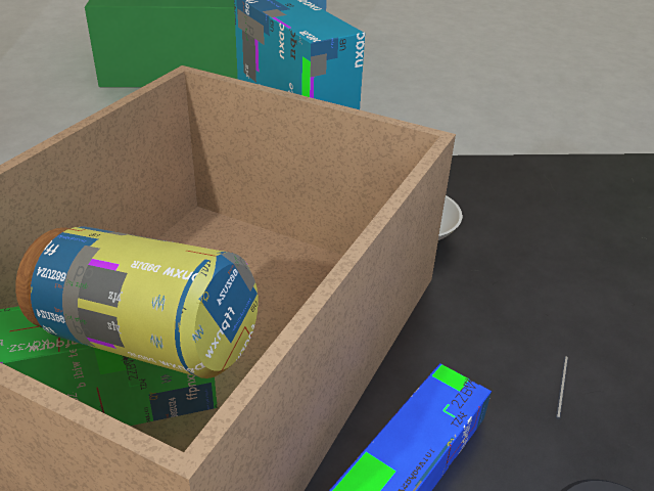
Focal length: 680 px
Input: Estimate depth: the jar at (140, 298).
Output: 15.8 in.
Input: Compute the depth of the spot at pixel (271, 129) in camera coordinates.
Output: 27.0 in.
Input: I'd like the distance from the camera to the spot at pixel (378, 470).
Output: 18.9 in.
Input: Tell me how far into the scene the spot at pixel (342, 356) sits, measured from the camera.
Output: 19.3 in.
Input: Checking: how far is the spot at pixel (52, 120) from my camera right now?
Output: 91.9 in.
